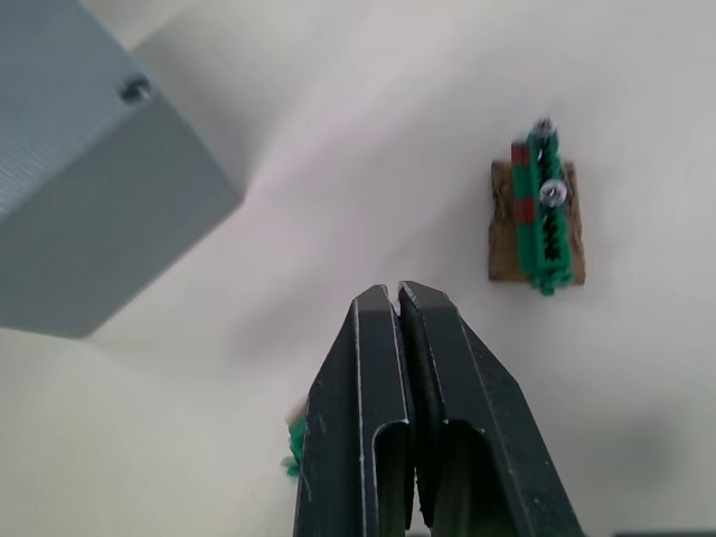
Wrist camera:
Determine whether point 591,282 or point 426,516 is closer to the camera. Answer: point 426,516
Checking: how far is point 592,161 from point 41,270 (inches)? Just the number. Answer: 6.5
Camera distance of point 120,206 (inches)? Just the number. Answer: 4.6
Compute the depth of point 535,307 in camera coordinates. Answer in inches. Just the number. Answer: 5.1
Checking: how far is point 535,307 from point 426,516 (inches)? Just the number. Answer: 3.1
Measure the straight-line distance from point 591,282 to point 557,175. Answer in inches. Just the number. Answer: 1.3
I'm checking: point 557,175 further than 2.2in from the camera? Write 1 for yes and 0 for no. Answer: 1
